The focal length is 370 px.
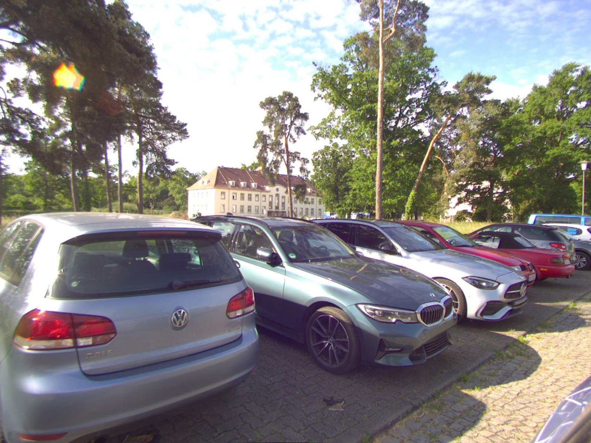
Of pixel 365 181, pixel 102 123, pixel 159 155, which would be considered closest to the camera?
pixel 102 123

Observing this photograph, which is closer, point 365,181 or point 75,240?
point 75,240

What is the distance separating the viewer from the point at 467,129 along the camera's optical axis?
45.6m

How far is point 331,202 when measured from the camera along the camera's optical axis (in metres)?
78.5

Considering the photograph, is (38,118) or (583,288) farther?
(38,118)

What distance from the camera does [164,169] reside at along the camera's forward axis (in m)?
46.6

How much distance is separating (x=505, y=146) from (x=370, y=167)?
25.6 metres

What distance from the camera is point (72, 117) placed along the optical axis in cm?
716

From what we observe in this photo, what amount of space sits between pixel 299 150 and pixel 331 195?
18.8 metres

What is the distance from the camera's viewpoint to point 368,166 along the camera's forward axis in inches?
2032

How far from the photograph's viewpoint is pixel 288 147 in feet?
199

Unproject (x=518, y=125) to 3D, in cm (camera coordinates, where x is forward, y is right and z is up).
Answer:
(5247, 3129, 1296)

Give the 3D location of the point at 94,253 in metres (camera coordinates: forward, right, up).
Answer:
(2.31, -1.29, -0.19)

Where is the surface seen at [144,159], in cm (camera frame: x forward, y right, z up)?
(4714, -1974, 777)

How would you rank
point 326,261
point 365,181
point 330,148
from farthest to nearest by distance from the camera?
1. point 330,148
2. point 365,181
3. point 326,261

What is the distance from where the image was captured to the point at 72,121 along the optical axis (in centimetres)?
713

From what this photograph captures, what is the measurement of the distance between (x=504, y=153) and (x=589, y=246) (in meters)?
52.1

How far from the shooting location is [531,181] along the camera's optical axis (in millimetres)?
55120

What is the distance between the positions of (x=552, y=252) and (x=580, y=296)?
123 cm

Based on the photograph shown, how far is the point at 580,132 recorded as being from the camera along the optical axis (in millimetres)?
60103

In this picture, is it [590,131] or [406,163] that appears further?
[590,131]

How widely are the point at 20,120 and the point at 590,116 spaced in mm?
70748

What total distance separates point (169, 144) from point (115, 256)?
49935 mm
